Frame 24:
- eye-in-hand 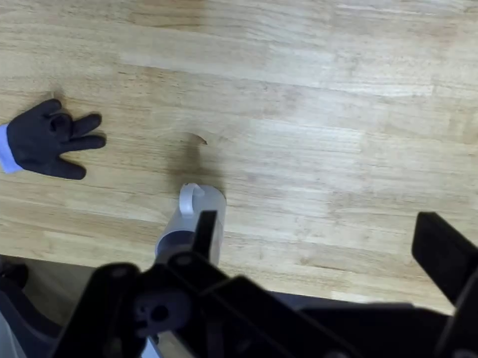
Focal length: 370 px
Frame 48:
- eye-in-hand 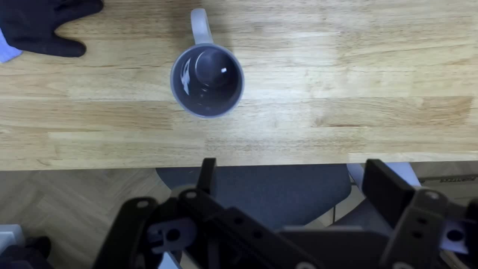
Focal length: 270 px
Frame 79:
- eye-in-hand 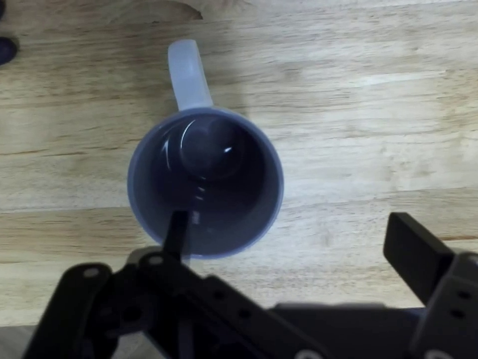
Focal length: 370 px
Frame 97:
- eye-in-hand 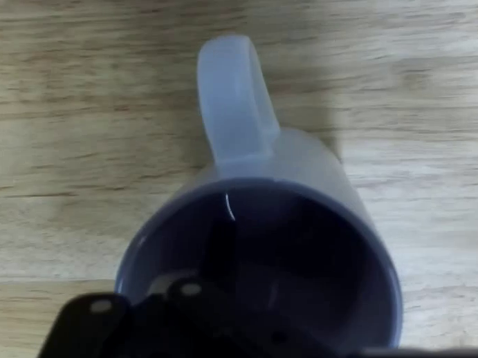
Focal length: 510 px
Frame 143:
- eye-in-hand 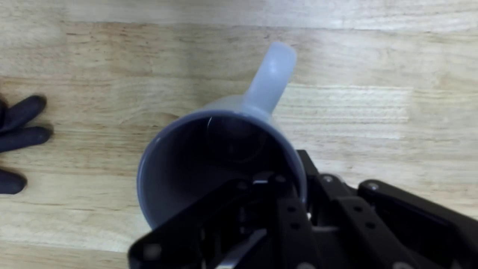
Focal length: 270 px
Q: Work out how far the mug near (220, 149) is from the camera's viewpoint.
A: The depth is 0.256 m.
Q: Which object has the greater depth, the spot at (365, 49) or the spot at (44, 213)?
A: The spot at (44, 213) is more distant.
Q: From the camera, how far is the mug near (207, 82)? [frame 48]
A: I'd estimate 0.430 m.
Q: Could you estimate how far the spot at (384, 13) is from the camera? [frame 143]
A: Looks like 0.253 m.
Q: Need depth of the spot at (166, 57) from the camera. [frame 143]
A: It's 0.274 m away.
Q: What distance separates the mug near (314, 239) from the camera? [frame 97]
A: Roughly 0.259 m.
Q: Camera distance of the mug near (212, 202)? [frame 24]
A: It's about 0.529 m away.
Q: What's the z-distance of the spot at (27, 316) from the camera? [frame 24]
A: About 1.527 m from the camera.
